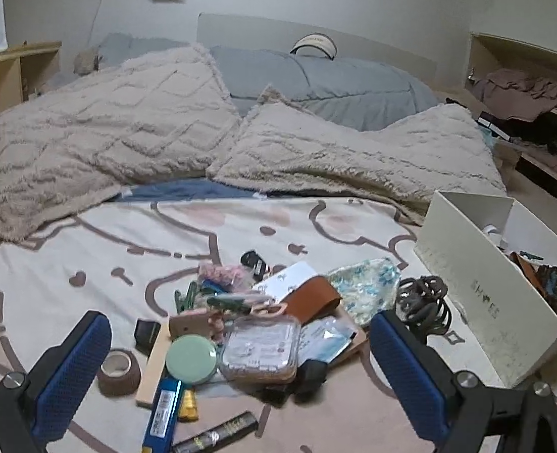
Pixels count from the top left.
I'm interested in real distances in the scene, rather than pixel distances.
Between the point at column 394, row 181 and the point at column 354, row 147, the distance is 13.5 centimetres.
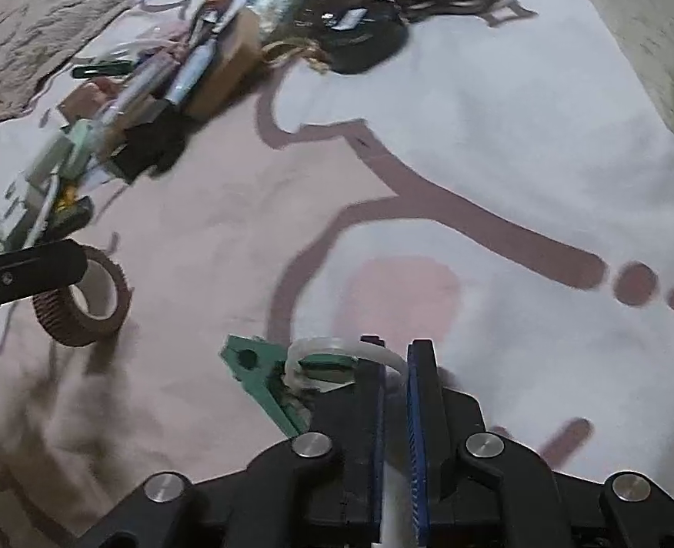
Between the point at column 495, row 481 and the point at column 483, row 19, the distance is 21.6 centimetres.
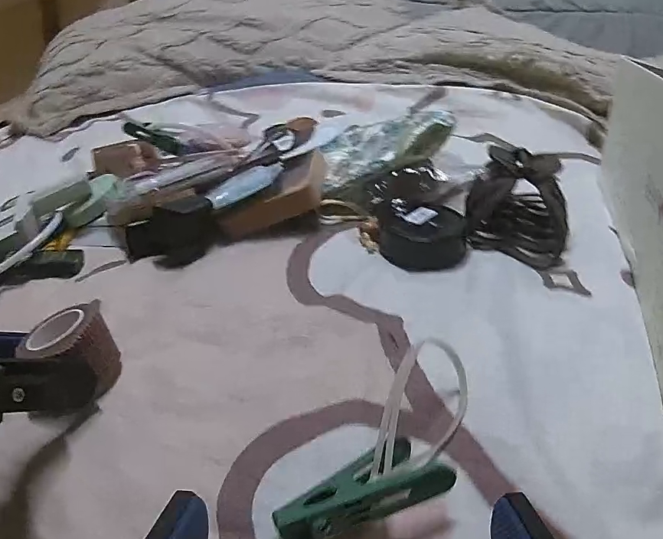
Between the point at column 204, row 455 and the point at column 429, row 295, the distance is 12.4 centimetres.
